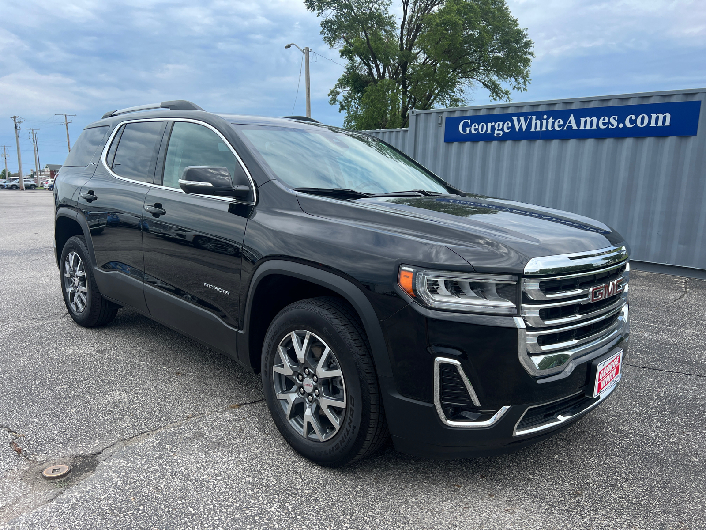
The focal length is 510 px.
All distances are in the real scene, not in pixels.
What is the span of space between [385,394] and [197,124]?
2227 mm

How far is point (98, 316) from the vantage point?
4.37m

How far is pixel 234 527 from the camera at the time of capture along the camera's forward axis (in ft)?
6.77

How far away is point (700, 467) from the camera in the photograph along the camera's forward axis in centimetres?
257

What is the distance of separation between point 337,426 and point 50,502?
126cm

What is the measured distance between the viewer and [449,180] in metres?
10.7

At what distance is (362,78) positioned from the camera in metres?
32.9

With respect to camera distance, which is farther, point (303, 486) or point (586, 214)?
point (586, 214)

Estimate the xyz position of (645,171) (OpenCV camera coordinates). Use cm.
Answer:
(476, -153, 828)

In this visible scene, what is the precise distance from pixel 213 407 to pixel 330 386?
1.05 meters

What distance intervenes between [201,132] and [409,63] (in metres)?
30.9

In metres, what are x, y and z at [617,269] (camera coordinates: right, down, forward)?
(1.31, 0.02, 2.51)

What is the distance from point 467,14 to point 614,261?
101ft

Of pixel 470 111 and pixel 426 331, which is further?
pixel 470 111

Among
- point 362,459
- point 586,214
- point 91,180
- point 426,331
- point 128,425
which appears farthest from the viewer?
point 586,214

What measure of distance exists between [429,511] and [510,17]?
1368 inches

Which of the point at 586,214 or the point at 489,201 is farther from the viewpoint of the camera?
the point at 586,214

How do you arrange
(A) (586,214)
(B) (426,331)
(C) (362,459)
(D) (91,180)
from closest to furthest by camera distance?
(B) (426,331) < (C) (362,459) < (D) (91,180) < (A) (586,214)

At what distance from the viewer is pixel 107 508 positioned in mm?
2143

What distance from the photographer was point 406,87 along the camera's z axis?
32094 mm

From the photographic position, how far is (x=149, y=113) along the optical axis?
395 cm

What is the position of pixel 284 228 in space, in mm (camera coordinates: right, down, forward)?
(-348, -188, 2596)

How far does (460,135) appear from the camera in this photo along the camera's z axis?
10.3 metres
